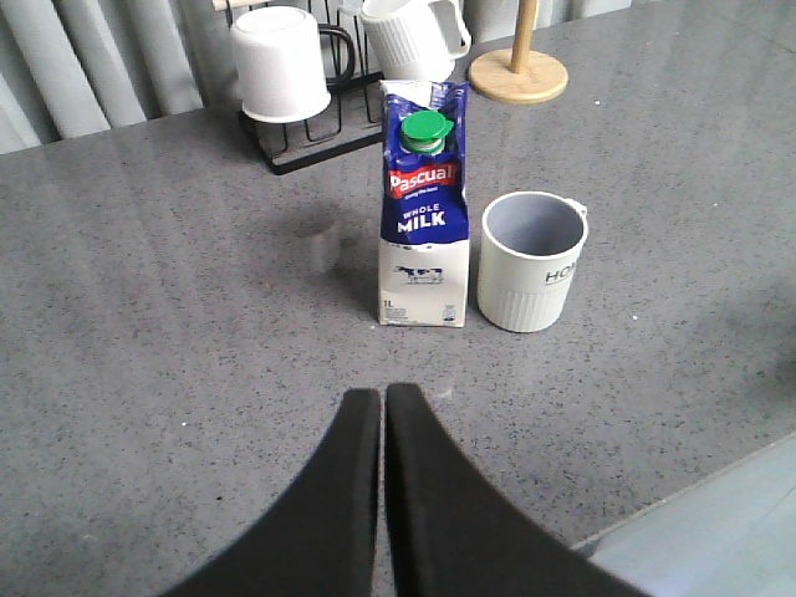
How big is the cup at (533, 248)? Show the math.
True size ≈ 11.9 cm
Edge pixels: (526, 331), (538, 192)
Size in the image = √((538 − 526)² + (331 − 192)²) = 140 px
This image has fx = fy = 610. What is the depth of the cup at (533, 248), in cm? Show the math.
Depth = focal length × true size ÷ size in the image = 610 × 11.9 ÷ 140 = 51.9 cm
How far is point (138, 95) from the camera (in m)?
0.772
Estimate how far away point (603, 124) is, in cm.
74.2
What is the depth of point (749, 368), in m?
0.497
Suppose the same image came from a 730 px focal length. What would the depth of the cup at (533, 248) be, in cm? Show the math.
Depth = focal length × true size ÷ size in the image = 730 × 11.9 ÷ 140 = 62.0 cm
